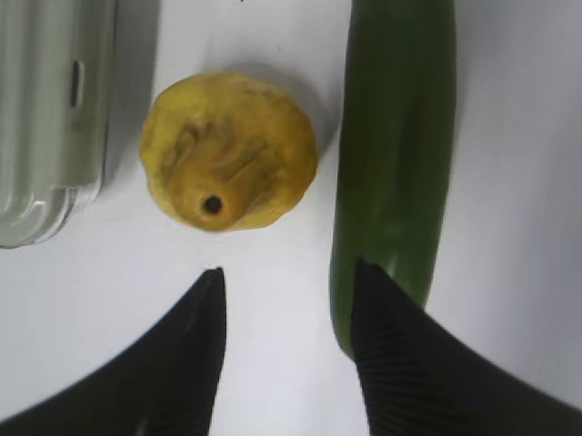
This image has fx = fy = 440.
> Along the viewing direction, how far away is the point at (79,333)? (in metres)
Along the camera's viewing axis, the point at (79,333) is 0.261 m out.
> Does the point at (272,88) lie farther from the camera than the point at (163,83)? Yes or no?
No
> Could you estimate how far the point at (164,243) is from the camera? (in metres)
The point at (164,243) appears at a camera distance of 0.242 m.
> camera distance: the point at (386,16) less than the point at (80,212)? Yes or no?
Yes
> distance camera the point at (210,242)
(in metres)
Relative to the camera, the point at (210,242) sits at a depth of 0.236 m.
